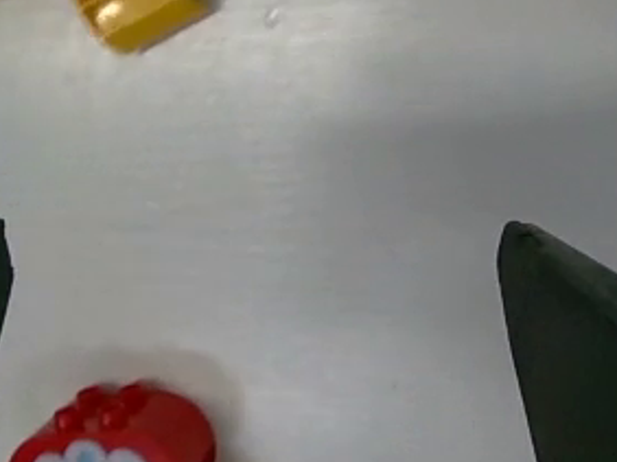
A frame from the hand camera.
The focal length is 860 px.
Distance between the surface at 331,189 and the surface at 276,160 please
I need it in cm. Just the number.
2.0
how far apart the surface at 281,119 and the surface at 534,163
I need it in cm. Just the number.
7.9
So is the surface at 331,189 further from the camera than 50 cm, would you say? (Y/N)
N
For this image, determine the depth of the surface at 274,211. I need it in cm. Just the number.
27.8
